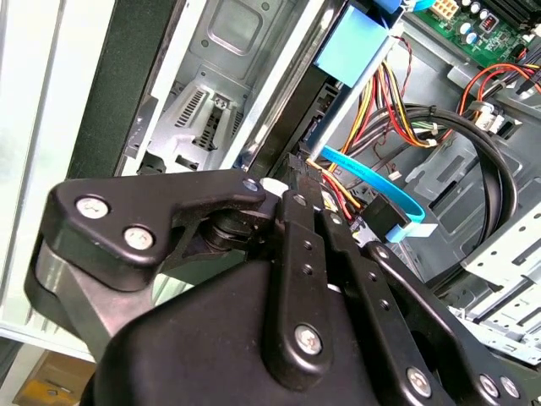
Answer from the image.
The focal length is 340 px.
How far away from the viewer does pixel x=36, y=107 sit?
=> It's roughly 307 millimetres from the lens.
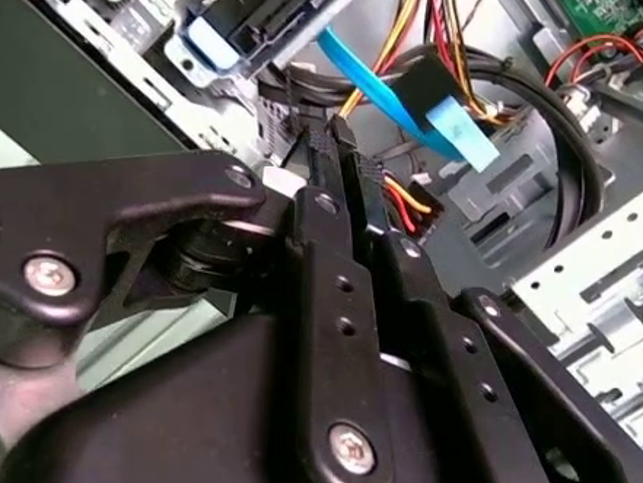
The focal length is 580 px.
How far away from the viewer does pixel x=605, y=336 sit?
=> It's roughly 228 millimetres from the lens.
